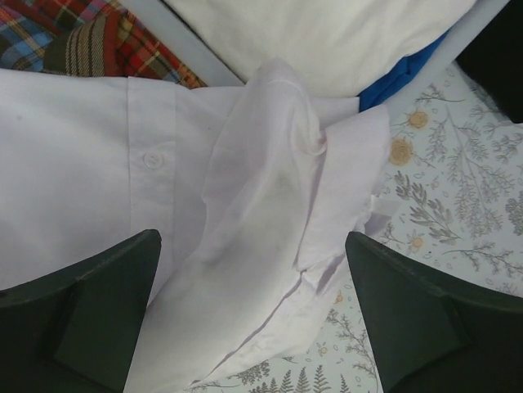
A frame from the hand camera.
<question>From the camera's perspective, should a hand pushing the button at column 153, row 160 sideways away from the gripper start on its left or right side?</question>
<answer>Right.</answer>
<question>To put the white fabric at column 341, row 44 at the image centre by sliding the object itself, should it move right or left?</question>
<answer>Left.</answer>
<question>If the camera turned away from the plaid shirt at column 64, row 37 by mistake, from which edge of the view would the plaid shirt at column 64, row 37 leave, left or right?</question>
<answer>Left.</answer>
